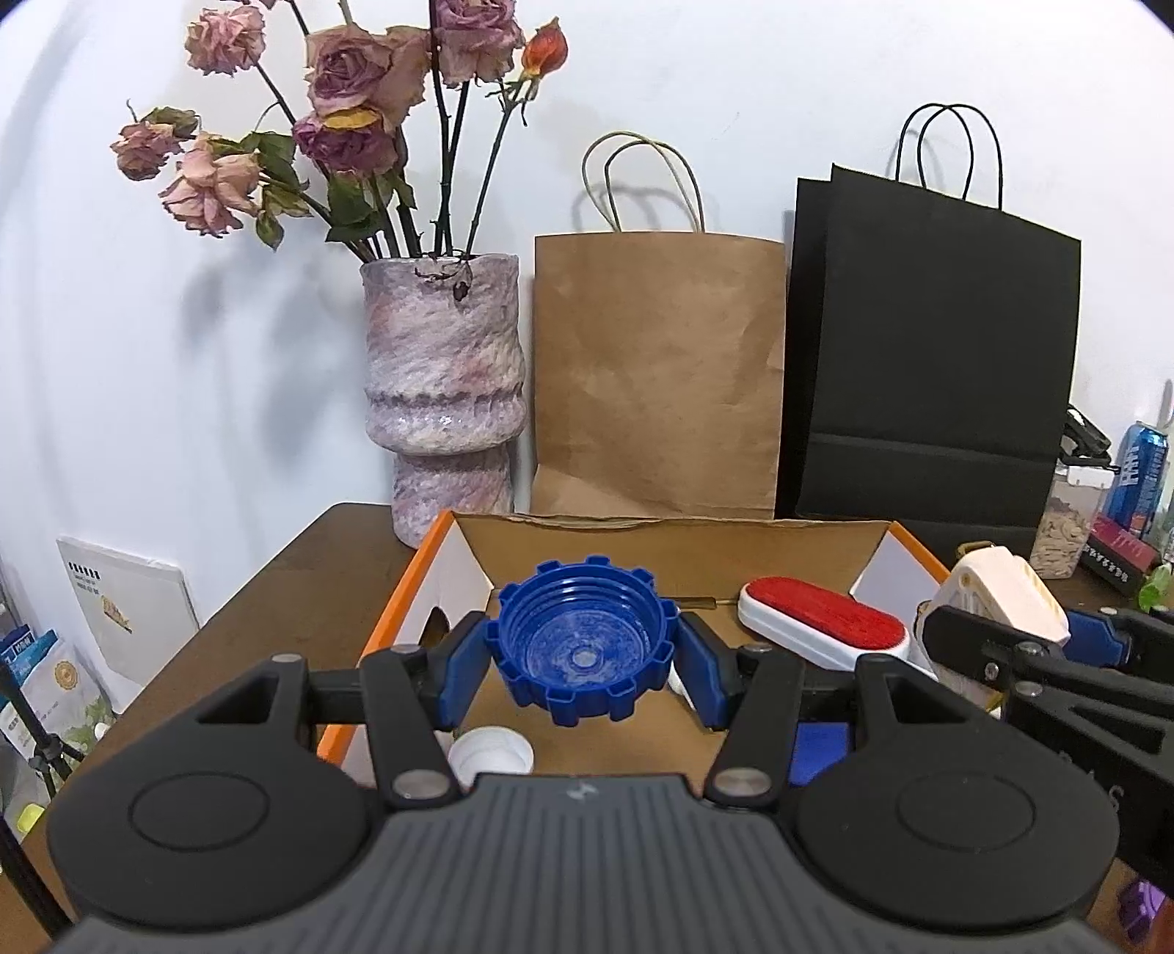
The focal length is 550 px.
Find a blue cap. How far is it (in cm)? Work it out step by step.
Pixel: (580, 637)
Opposite edges: (491, 651), (674, 630)
Span in the image = sqrt((674 - 491)^2 + (651 - 630)^2) = 184 px
Real span ≈ 4.8 cm
Distance = focal length * real span / span in the image = 550 * 4.8 / 184 = 14.3 cm
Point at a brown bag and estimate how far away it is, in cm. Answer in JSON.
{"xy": [658, 332], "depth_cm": 41.0}
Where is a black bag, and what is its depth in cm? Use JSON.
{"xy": [931, 312], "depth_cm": 33.3}
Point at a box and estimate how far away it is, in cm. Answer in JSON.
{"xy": [703, 561], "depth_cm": 37.9}
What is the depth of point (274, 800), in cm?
4.9
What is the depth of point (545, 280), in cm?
42.9
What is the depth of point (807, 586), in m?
0.350
